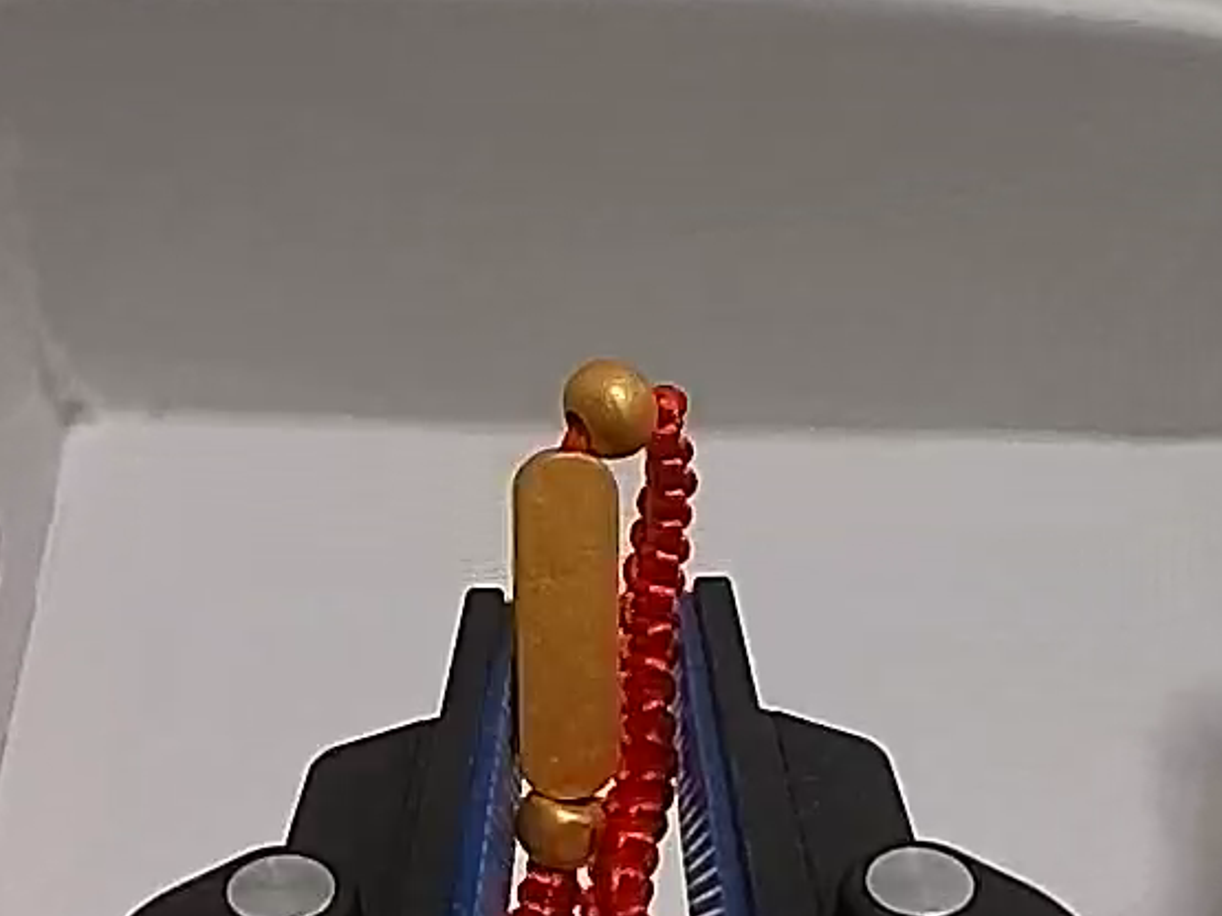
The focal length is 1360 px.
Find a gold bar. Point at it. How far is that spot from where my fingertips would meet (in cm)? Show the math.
Where the fingertips would meet: at (588, 670), depth ~ 13.1 cm
Gold bar: at (569, 503), depth ~ 10.2 cm
Ahead = object depth - fingertip depth = 10.2 - 13.1 = -2.9 cm
Right of the fingertips ~ -0.1 cm
Down from the fingertips ~ -2.1 cm
Distance = sqrt(ahead**2 + right**2 + down**2) = sqrt((-2.9)**2 + (-0.1)**2 + (-2.1)**2) = 3.6 cm
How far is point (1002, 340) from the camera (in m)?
0.27
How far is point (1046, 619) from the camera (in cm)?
27.0
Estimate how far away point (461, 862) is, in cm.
7.7
